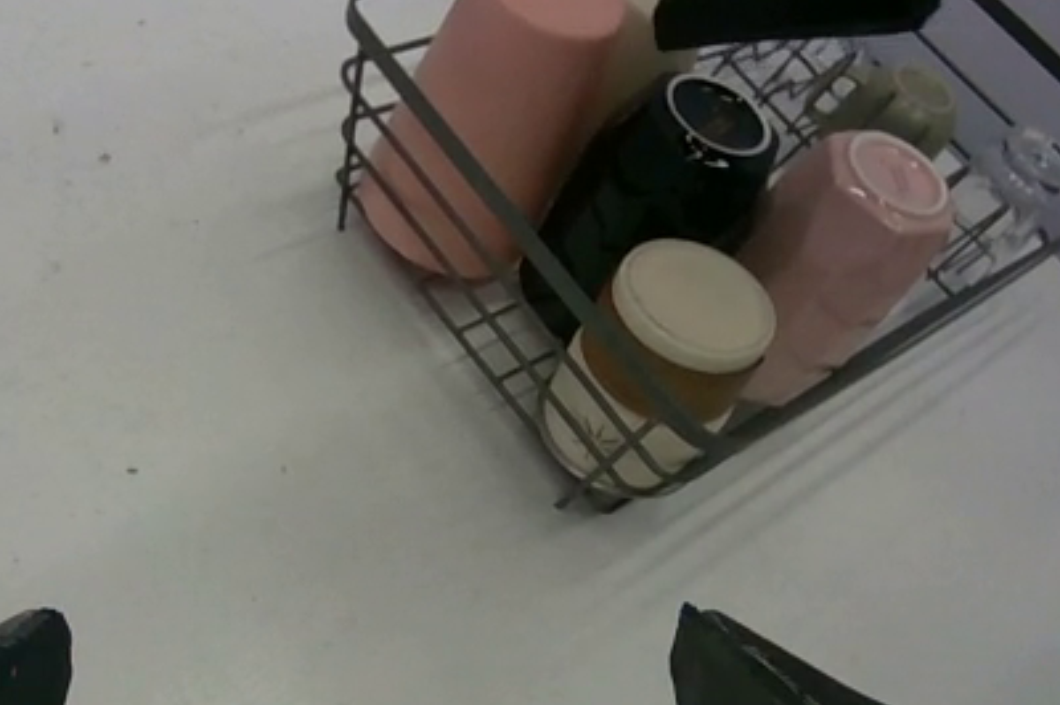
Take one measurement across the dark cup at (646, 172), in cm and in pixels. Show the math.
Actual size ≈ 6.3 cm
Edges: (609, 131), (712, 245)
Size in the image = √((712 − 609)² + (245 − 131)²) = 154 px
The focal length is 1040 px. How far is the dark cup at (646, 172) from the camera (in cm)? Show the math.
Depth = focal length × actual size / size in the image = 1040 × 6.3 / 154 = 42.5 cm
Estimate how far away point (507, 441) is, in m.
0.474
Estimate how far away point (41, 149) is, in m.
0.472
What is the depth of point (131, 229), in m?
0.466
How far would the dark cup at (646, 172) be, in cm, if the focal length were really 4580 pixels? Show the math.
Depth = focal length × actual size / size in the image = 4580 × 6.3 / 154 = 187.4 cm
